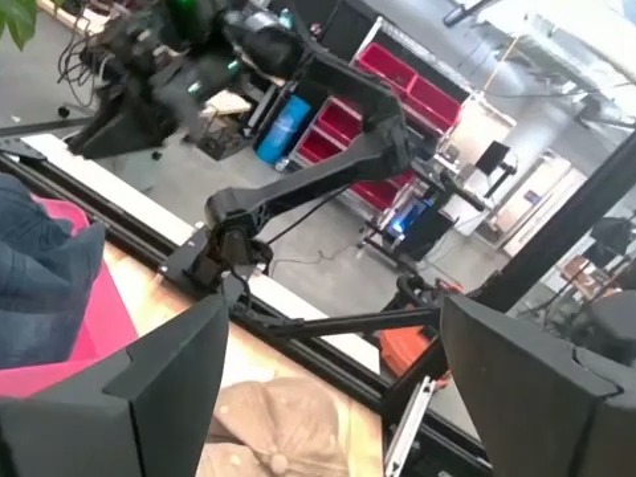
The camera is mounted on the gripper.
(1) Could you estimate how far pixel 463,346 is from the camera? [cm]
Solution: About 9.5 cm.
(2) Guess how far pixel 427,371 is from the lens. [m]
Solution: About 0.665 m.
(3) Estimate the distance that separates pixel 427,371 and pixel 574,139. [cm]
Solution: About 465.3 cm.
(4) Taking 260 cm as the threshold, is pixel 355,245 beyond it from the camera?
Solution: Yes.
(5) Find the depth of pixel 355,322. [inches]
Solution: About 25.5 in.
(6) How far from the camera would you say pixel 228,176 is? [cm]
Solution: About 350.5 cm.
